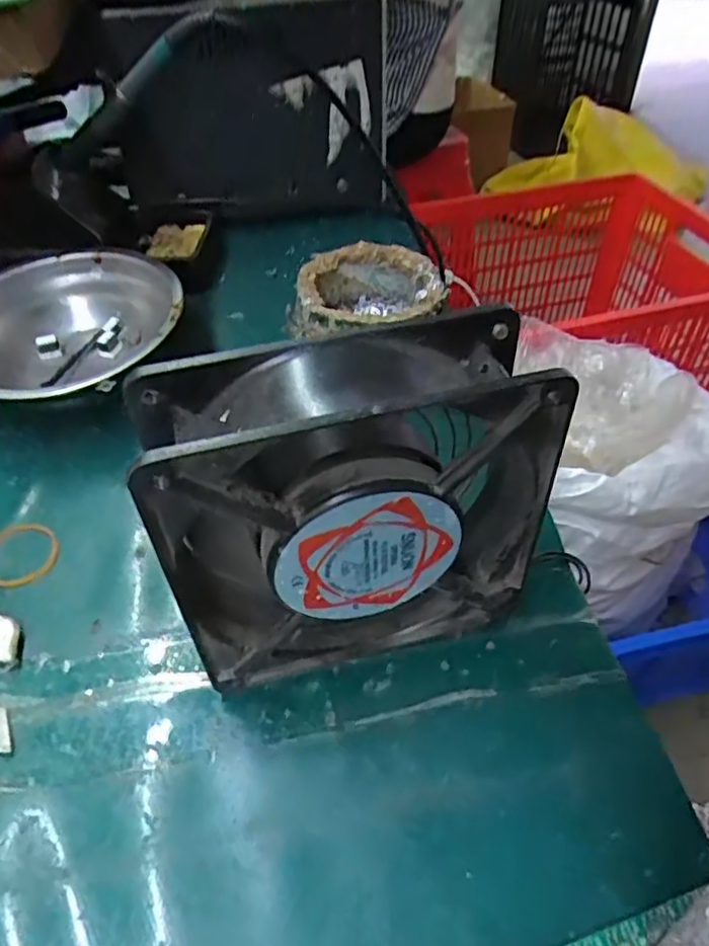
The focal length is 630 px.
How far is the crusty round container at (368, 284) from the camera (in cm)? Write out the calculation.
Edge pixels: (289, 320), (448, 289)
Actual size: about 9.4 cm
Size in the image = sqrt((448 - 289)^2 + (320 - 289)^2) = 162 px
Depth = focal length * actual size / size in the image = 630 * 9.4 / 162 = 36.6 cm
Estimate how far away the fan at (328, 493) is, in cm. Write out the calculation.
Edge pixels: (128, 485), (574, 410)
Actual size: about 15.0 cm
Size in the image = sqrt((574 - 128)^2 + (485 - 410)^2) = 452 px
Depth = focal length * actual size / size in the image = 630 * 15.0 / 452 = 20.9 cm
